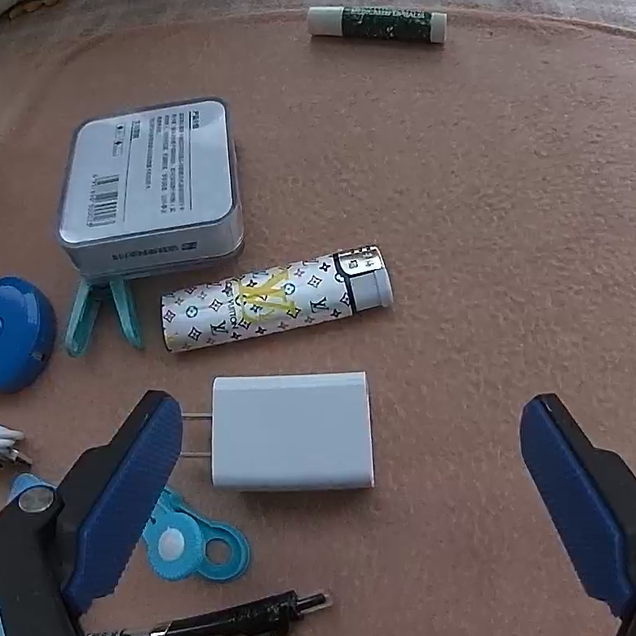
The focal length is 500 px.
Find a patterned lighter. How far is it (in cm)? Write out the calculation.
Location: (330, 287)
Edge pixels: (162, 326), (387, 274)
Span in the image = sqrt((387 - 162)**2 + (326 - 274)**2) = 231 px
Real span ~ 8.2 cm
Depth = focal length * real span / span in the image = 500 * 8.2 / 231 = 17.7 cm
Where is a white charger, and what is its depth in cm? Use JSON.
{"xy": [285, 430], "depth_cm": 13.9}
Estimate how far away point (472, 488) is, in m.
0.147
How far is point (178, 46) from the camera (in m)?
0.256
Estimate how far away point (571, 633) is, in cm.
12.0
